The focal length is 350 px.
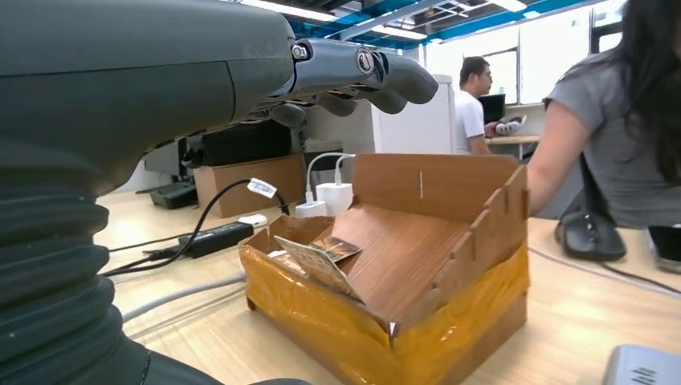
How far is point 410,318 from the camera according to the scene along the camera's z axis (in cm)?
17.6

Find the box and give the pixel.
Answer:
(418, 281)

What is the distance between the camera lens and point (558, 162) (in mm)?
630
